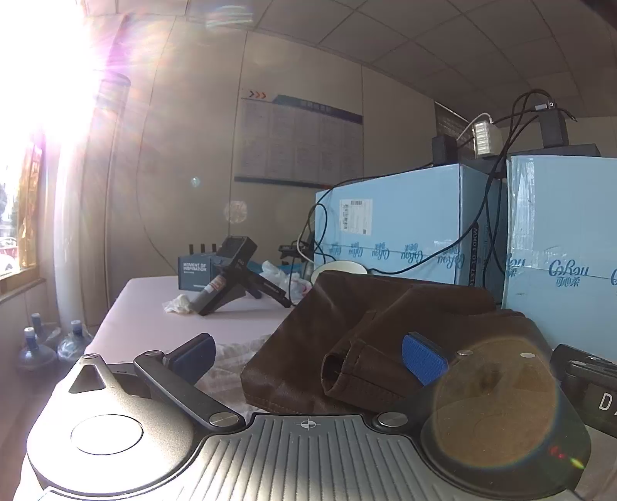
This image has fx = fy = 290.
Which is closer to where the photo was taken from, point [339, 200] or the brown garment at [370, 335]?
the brown garment at [370, 335]
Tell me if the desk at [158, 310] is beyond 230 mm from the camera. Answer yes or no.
yes
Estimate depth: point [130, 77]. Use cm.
around 150.9 cm
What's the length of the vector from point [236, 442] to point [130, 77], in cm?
around 245.7 cm
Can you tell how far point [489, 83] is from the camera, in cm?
around 222.5 cm
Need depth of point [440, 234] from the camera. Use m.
around 0.388 m
